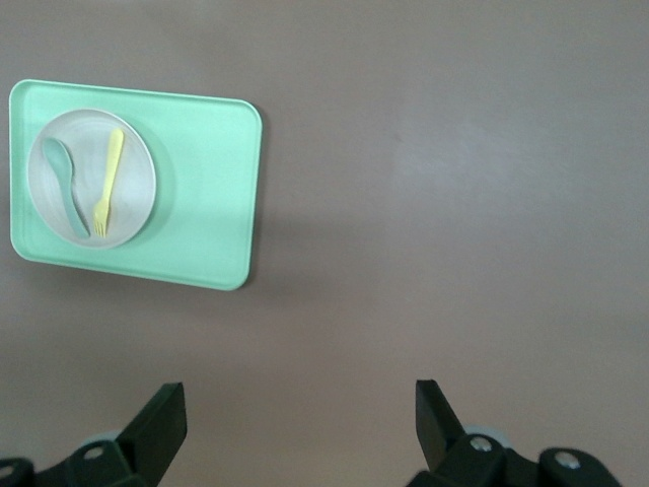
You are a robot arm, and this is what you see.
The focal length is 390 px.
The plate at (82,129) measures 0.188 m across.
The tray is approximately 0.267 m in width.
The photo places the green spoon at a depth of 0.556 m.
